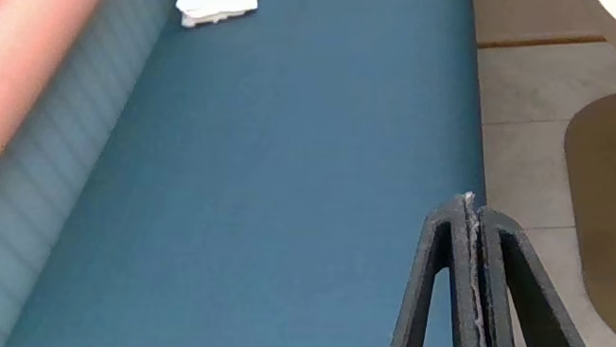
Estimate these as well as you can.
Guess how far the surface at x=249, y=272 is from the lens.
Approximately 669 millimeters.
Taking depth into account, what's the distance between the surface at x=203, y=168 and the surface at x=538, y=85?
Best guess: 962 millimeters.
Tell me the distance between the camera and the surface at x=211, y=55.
It's roughly 945 millimeters from the lens.
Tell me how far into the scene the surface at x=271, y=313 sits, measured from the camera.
Approximately 624 millimeters.
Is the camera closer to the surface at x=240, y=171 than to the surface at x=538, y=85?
Yes
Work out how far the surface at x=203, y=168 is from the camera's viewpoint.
The surface at x=203, y=168 sits about 789 millimeters away.
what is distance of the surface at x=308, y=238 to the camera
679 millimeters or so.
